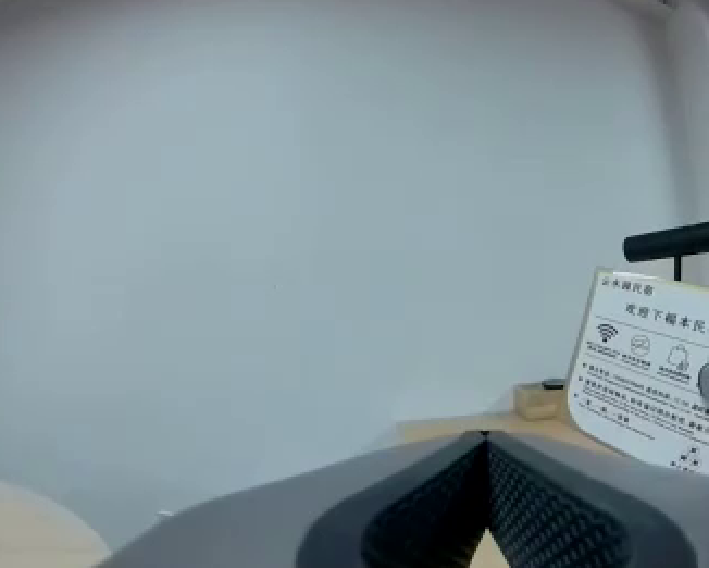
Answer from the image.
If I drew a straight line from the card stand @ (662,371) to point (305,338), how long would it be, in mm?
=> I'd say 875 mm.
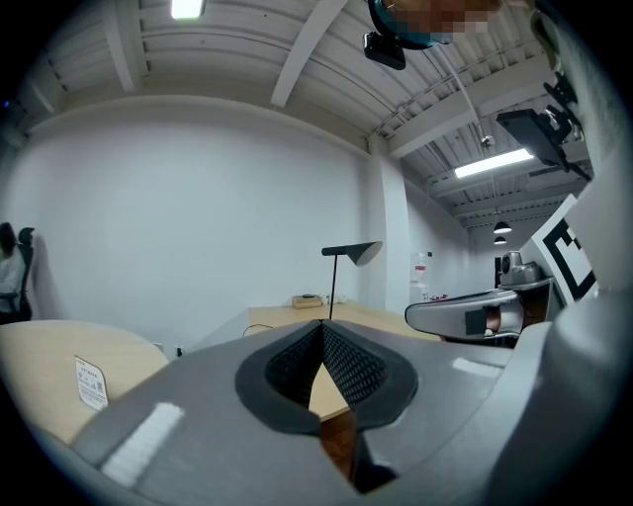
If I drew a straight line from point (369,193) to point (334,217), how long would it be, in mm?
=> I'd say 662 mm.
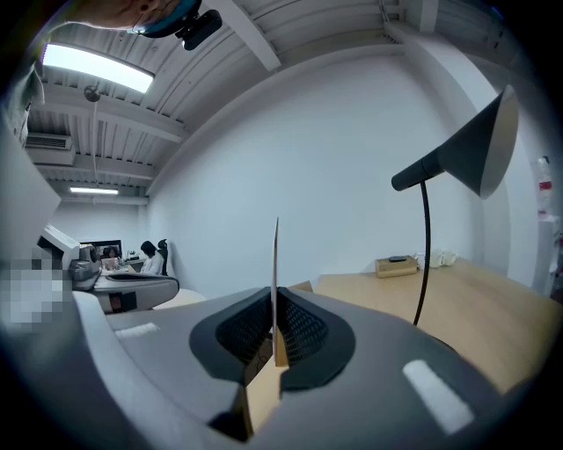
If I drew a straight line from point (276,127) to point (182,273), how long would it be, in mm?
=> I'd say 2424 mm.
